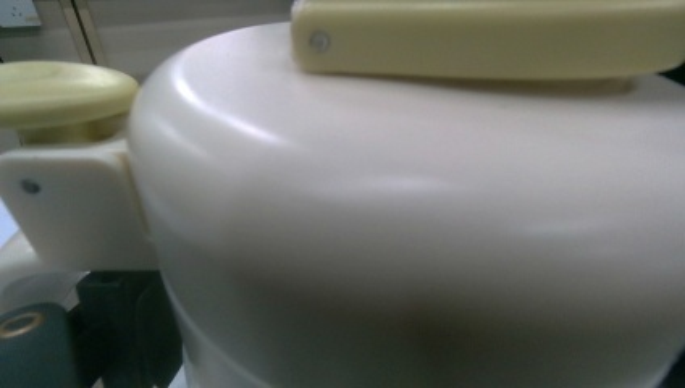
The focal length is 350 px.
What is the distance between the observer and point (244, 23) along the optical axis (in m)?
1.309

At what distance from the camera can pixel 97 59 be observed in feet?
3.603

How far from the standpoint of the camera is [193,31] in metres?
1.222

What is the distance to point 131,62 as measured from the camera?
3.801 feet

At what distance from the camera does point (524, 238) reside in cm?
4.6

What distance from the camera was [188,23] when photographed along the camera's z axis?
1201mm
